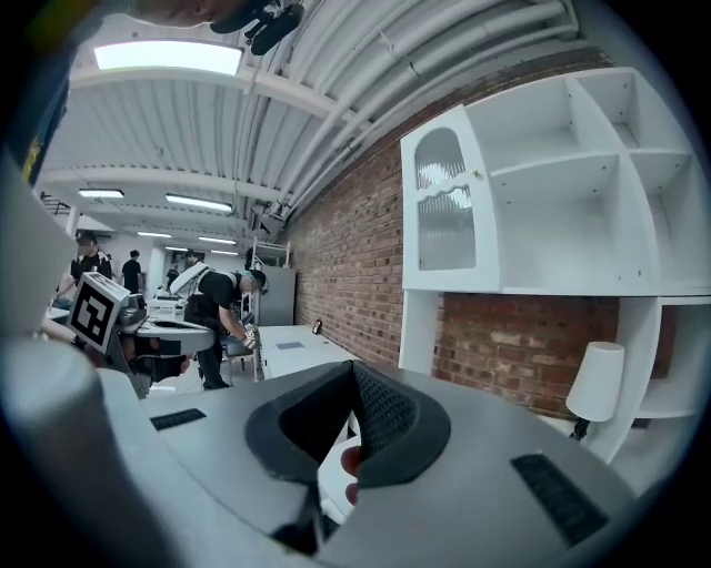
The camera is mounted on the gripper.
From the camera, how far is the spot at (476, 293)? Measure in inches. 24.4 in
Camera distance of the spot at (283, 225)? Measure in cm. 343.5 cm
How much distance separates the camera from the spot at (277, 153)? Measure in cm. 171.9 cm
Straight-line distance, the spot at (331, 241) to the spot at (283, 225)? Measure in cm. 234.4 cm
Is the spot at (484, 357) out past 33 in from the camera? nope
